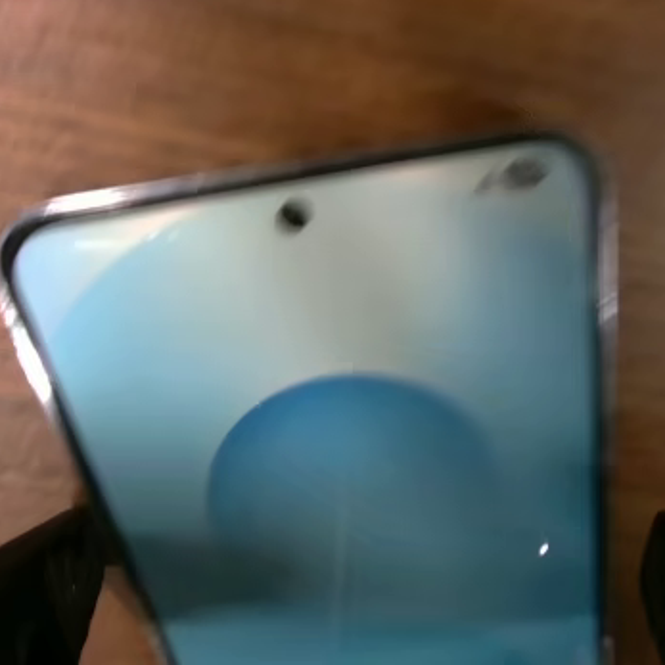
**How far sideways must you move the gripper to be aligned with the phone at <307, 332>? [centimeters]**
0.8 centimeters to the left

